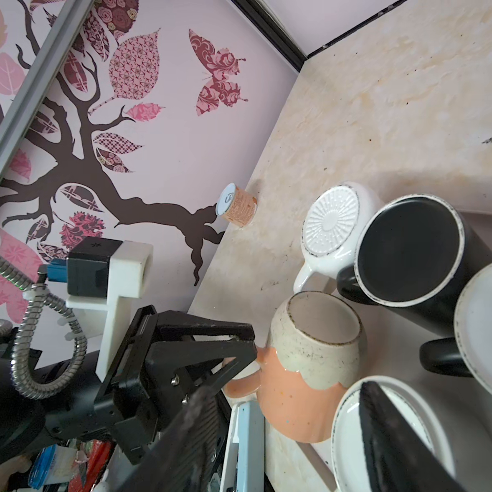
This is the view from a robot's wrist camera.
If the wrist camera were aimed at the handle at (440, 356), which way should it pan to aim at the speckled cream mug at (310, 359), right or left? Left
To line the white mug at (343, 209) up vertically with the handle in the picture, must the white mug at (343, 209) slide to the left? No
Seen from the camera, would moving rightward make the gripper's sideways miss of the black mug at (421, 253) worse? No
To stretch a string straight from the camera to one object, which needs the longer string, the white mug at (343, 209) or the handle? The white mug
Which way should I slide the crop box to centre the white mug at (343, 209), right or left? Right
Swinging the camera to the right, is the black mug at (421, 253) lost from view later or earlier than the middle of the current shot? Later
